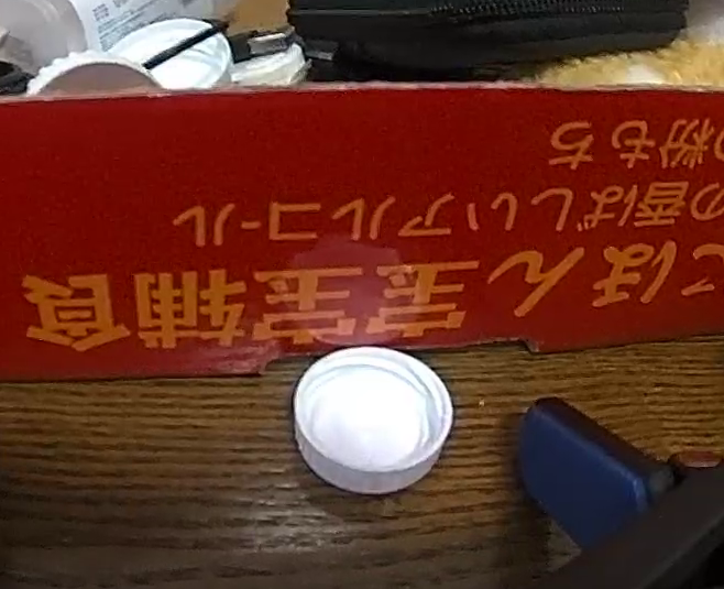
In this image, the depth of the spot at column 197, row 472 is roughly 0.151 metres.
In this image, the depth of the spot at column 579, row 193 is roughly 0.144 metres.
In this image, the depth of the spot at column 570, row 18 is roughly 0.169 metres.
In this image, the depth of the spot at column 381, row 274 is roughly 0.150 metres.
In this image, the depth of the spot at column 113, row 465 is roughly 0.150 metres.
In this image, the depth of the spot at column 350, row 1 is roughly 0.208 metres.
